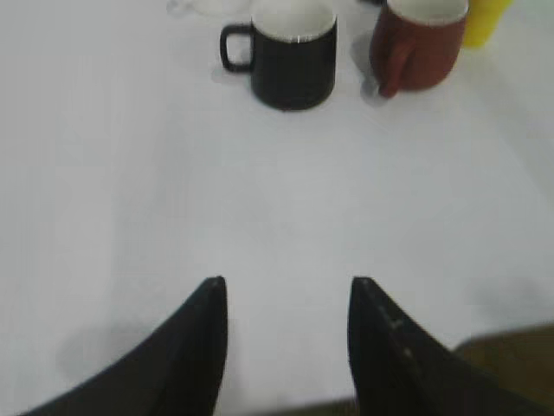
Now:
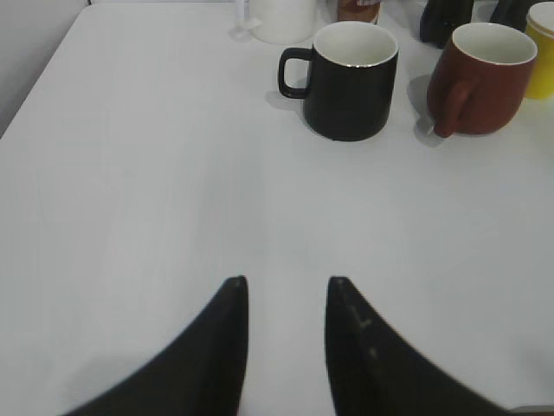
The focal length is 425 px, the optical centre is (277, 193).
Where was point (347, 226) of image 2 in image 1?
[306, 198]
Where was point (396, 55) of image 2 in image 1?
[334, 23]
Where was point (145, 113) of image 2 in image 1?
[90, 105]
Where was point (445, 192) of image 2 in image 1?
[394, 153]
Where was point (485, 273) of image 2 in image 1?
[434, 226]
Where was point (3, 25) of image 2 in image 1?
out of view
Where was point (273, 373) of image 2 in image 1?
[252, 348]
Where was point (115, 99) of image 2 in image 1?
[55, 93]
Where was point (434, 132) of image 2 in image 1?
[379, 93]
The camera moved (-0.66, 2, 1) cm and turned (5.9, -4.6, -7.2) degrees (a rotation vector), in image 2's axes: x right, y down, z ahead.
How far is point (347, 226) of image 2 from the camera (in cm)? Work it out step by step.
Same point in image 1: (306, 198)
Lens distortion: small
With the camera's turn undone = (306, 198) rotated by (-5.9, 4.6, 7.2) degrees = (337, 248)
Parallax in y = 248 - 226 = 22 px
Pixels from centre = 248 - 193 = 55 px
Depth = (focal length · move down - pixels from centre · move ahead) / parallax = (425 · 2 - 55 · 1) / 22 = (850 - 55) / 22 = 795 / 22 = 36.1 cm
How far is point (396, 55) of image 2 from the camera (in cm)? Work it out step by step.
Same point in image 1: (334, 23)
Lens distortion: small
With the camera's turn undone = (334, 23) rotated by (-5.9, 4.6, 7.2) degrees = (384, 80)
Parallax in y = 80 - 55 = 25 px
Pixels from centre = 80 - 193 = -113 px
Depth = (focal length · move down - pixels from centre · move ahead) / parallax = (425 · 2 - (-113) · 1) / 25 = (850 - (-113)) / 25 = 963 / 25 = 38.5 cm
